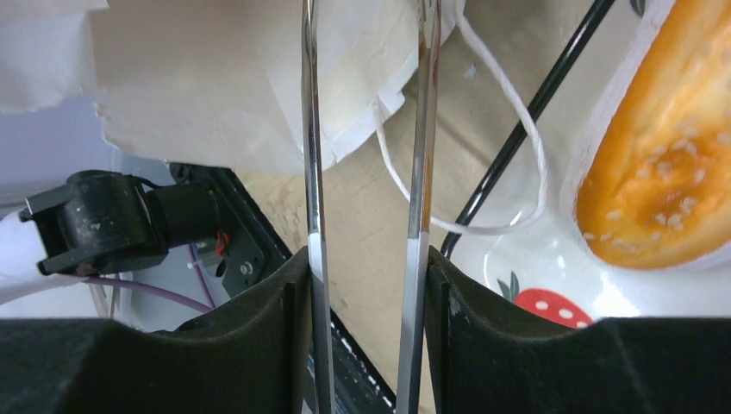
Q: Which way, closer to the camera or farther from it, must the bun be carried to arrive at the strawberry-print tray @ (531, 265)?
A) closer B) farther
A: B
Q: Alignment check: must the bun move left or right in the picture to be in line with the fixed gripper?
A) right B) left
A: B
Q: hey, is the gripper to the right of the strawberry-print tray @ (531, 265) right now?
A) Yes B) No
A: B
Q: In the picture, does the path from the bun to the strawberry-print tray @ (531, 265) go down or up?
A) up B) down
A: B
